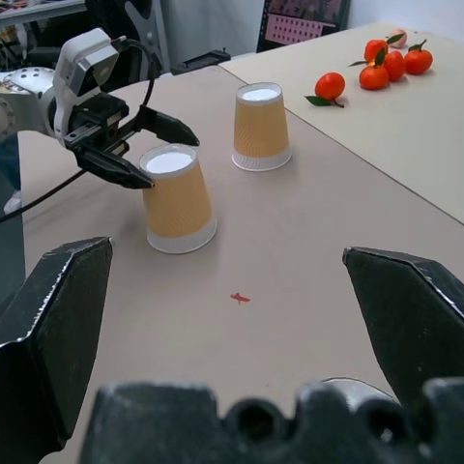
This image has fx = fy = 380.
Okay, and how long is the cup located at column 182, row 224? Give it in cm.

10.1

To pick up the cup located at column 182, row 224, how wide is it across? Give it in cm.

6.0

